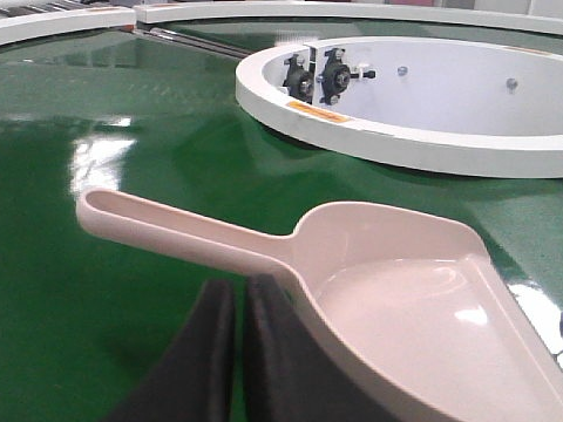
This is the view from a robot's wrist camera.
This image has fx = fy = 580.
Q: Quick one: depth of the surface at (114, 365) (cm)?
A: 33.5 centimetres
Q: What depth would a depth sensor at the camera report for the surface at (102, 347) (cm)?
A: 34.7 centimetres
Q: How far does the camera sit from the surface at (418, 32) (cm)?
A: 147.1 centimetres
Q: What's the depth to the surface at (12, 29) (cm)?
A: 104.3 centimetres
